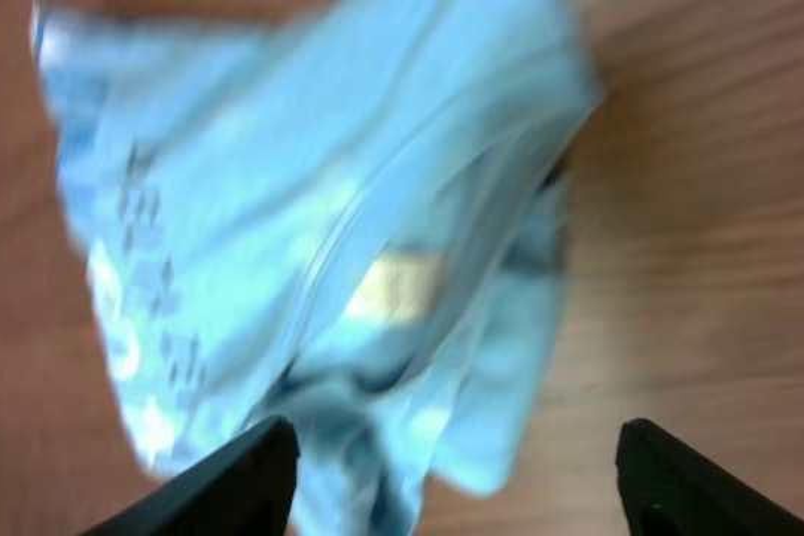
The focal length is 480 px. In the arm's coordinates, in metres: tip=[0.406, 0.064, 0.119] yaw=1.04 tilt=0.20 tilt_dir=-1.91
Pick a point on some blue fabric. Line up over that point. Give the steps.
Blue fabric: at (343, 136)
Going straight down, the gripper lands at: (512, 226)
Offset right in the image ≈ -0.069 m
Offset up in the image ≈ 0.033 m
Image right, in the arm's axes = (cos(yaw), sin(yaw)) = (cos(1.04), sin(1.04)) = (0.506, 0.862)
Image up, in the arm's axes = (-sin(yaw), cos(yaw)) = (-0.862, 0.506)
Move = offset right · image right + offset up · image up = -0.069 · (0.506, 0.862) + 0.033 · (-0.862, 0.506) = (-0.063, -0.043) m
New position = tip + move = (0.406, 0.064) + (-0.063, -0.043) = (0.343, 0.021) m
Distance to move = √((-0.063)² + (-0.043)²) = 0.076 m
Lined up already (within 0.02 m)? 0.076 ≥ 0.02, so no
